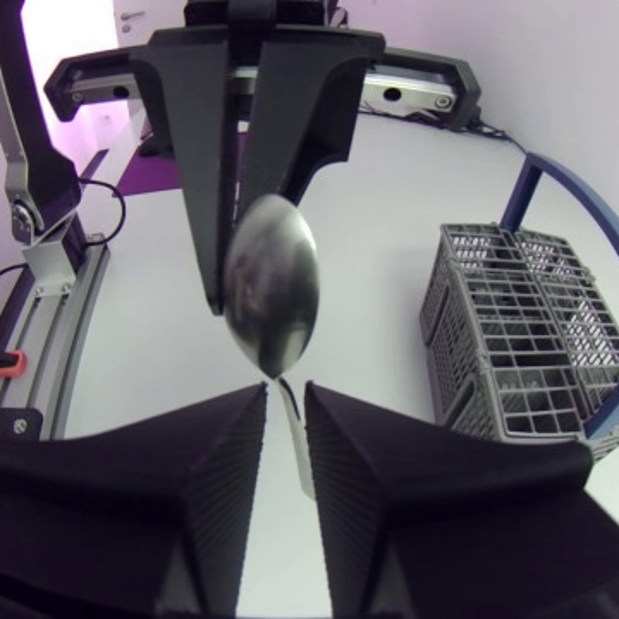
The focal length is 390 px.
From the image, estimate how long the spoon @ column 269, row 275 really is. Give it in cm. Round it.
4 centimetres
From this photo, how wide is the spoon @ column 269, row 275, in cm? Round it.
2 centimetres
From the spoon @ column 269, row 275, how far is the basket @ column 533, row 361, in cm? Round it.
24 centimetres
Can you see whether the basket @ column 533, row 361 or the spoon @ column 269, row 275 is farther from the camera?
the basket
